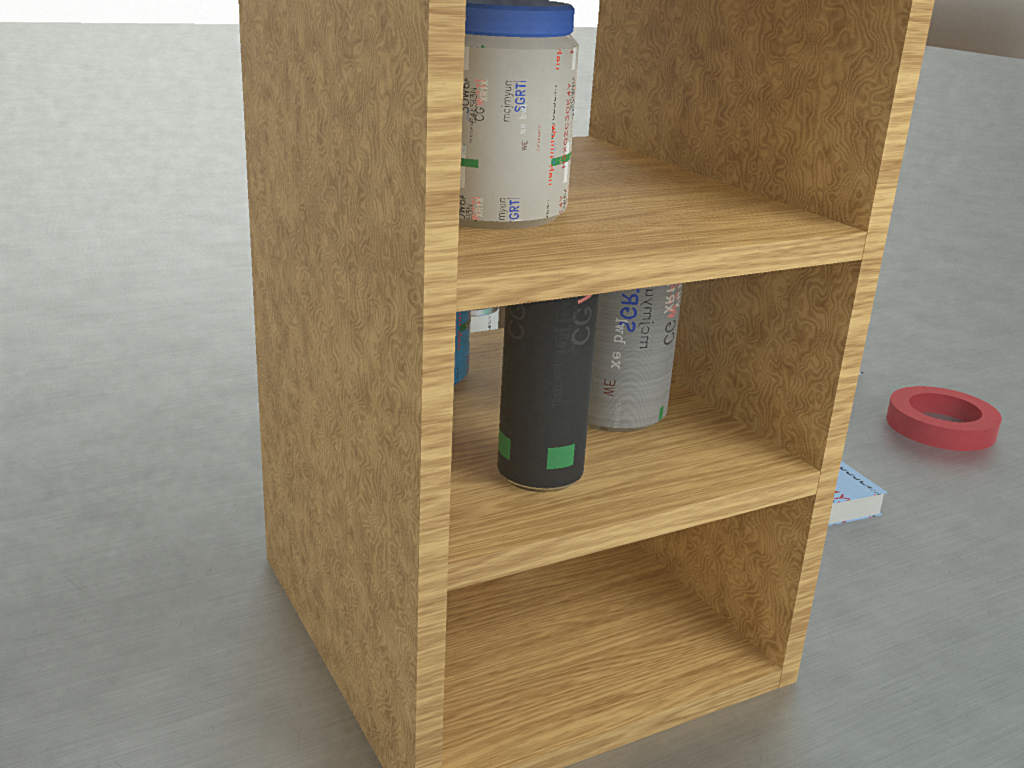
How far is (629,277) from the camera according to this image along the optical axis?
52.3 cm

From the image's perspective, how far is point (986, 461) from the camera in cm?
106.9

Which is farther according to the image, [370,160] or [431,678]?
[431,678]

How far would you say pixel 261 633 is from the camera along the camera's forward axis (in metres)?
0.750

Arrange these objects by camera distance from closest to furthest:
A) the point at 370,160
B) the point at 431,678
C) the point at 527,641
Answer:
the point at 370,160 → the point at 431,678 → the point at 527,641

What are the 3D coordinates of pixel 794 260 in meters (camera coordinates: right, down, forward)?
(0.157, -0.069, 0.574)

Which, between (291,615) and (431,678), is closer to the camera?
(431,678)

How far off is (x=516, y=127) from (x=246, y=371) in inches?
28.78

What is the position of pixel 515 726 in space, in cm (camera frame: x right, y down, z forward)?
(0.2, 21.7, 65.2)

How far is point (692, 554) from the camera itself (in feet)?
2.597

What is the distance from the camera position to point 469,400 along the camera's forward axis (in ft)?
2.384

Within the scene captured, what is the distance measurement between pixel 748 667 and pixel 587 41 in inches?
190.95

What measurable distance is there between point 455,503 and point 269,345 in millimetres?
215

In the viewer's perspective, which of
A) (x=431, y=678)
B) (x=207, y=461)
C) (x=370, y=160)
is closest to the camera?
(x=370, y=160)

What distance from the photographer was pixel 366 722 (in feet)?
2.146

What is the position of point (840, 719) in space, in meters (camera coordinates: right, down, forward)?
(0.223, 0.227, 0.698)

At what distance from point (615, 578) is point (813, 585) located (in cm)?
16.7

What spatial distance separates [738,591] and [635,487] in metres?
0.177

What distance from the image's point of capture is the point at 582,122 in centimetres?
289.7

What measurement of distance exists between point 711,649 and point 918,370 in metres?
0.701

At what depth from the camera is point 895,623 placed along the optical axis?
802mm

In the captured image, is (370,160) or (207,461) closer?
(370,160)

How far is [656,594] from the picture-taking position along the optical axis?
79.2 centimetres
